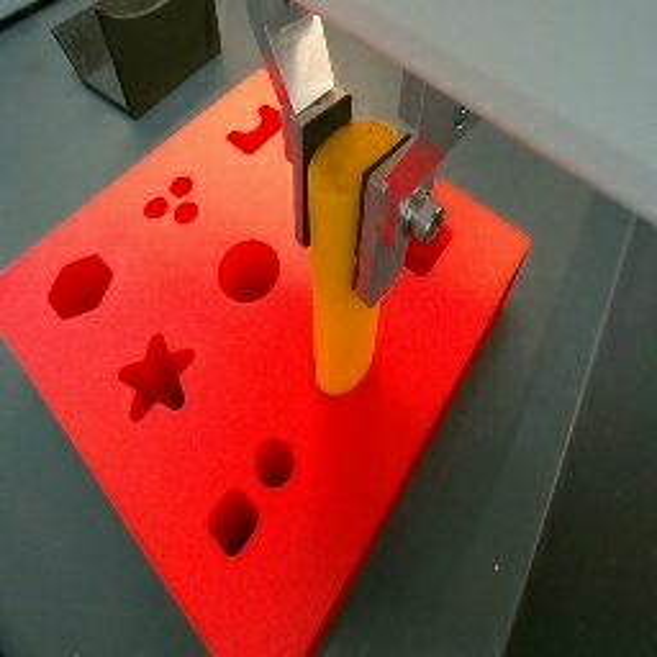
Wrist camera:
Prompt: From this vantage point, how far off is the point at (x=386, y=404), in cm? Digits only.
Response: 19.3

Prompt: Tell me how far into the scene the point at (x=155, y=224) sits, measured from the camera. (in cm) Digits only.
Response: 24.7

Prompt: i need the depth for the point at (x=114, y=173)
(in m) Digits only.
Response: 0.345

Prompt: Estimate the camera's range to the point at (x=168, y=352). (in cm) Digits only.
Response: 20.9

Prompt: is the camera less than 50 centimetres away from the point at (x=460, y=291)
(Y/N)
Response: Y.

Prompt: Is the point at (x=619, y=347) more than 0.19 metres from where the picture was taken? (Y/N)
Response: Y.

